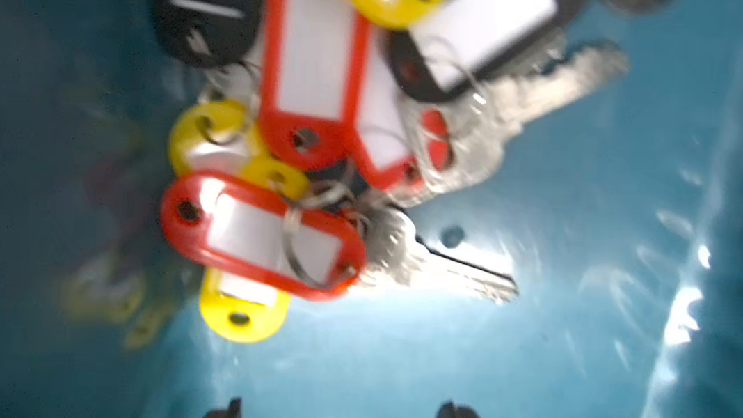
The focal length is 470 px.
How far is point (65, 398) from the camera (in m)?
0.076
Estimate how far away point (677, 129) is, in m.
0.112
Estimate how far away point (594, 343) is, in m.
0.130
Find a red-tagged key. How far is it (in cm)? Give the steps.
Location: (218, 213)
Edges: (162, 202), (361, 268)
Span in the image = √((361 − 162)² + (268 − 202)²) = 210 px
Physical span ≈ 4.8 cm
Depth = focal length × physical span / span in the image = 470 × 4.8 / 210 = 10.7 cm
